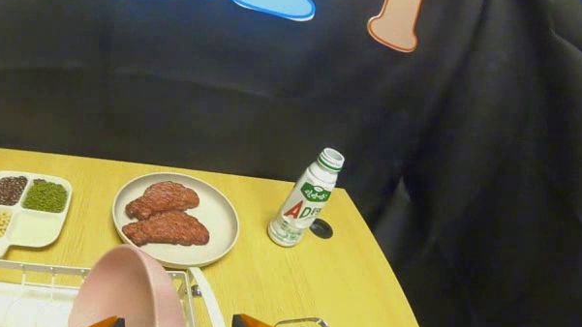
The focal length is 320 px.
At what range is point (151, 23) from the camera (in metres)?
0.455

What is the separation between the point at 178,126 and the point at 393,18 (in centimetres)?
52.6

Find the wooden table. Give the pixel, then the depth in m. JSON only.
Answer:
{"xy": [379, 299], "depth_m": 0.520}

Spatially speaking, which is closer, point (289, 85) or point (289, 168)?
point (289, 85)

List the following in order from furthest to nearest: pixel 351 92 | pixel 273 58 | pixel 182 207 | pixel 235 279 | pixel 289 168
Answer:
1. pixel 289 168
2. pixel 351 92
3. pixel 273 58
4. pixel 182 207
5. pixel 235 279

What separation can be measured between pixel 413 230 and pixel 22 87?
105.3 centimetres

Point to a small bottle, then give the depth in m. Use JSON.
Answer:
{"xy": [306, 197], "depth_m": 0.483}

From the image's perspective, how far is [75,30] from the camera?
1.334 ft

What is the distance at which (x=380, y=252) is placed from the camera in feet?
2.126

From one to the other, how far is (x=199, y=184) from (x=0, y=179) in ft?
1.197

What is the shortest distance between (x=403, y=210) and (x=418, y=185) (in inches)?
4.00

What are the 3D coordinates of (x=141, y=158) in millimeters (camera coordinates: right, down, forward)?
(-300, -17, 595)

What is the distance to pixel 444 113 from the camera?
80.5 centimetres

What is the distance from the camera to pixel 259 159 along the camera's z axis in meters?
0.690

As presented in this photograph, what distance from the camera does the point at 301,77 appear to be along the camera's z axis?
60.4 cm

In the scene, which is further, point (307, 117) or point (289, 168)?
point (289, 168)

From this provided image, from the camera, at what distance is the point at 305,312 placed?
0.428 meters

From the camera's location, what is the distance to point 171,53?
0.497 m

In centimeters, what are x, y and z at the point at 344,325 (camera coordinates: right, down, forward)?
(10.3, 27.8, 43.4)
